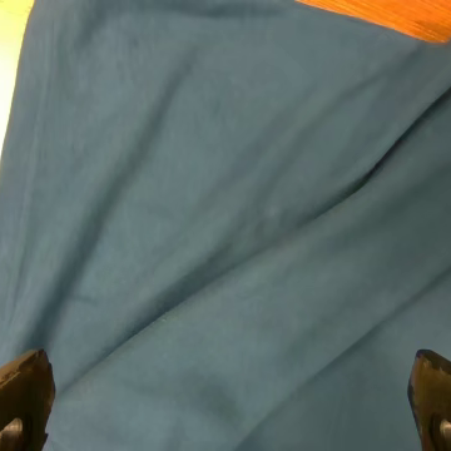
How far is the dark cloth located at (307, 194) displaced sideways from the gripper fingers, in centimeters? Round it. Spell it out. right: five centimetres
how far ahead along the gripper direction is the dark cloth
Report lengths in centimeters. Round it. Spell it out. twenty centimetres
